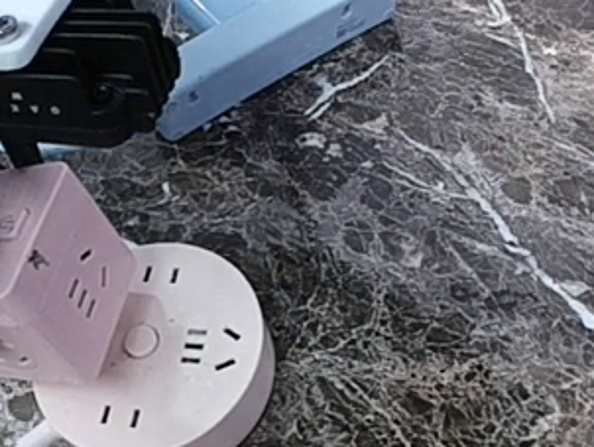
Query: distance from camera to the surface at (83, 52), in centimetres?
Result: 13.7cm
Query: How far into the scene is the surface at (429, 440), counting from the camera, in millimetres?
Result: 253mm
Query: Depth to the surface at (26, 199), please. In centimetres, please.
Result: 21.6cm
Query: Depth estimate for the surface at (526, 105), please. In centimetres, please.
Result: 36.1cm
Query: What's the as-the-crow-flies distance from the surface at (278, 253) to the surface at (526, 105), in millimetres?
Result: 164mm
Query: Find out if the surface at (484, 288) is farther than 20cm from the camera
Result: yes
